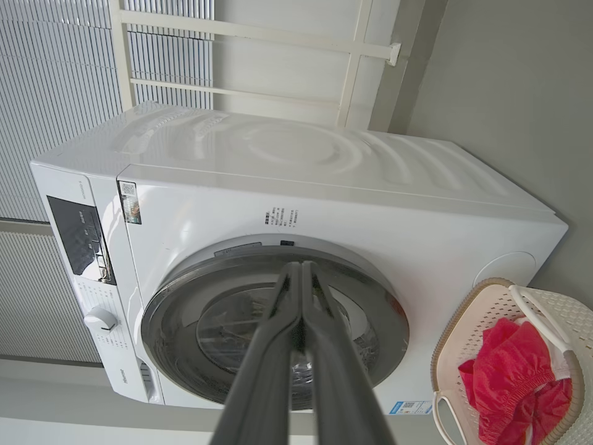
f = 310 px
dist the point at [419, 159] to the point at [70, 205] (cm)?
62.4 cm
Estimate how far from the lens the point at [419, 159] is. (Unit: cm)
64.6 cm
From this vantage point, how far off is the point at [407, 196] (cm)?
48.4 cm
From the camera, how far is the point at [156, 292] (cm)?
45.3 cm
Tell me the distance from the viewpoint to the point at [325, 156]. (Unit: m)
0.573 m
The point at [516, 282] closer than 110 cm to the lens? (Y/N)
Y
